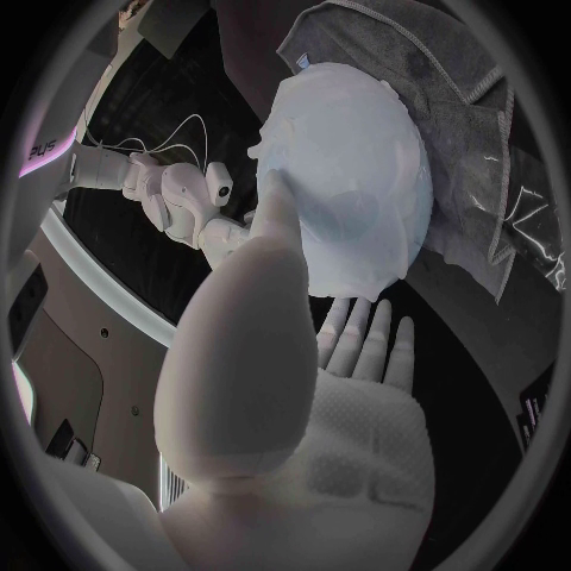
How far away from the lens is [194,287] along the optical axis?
1.24 m

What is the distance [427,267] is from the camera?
0.21 meters
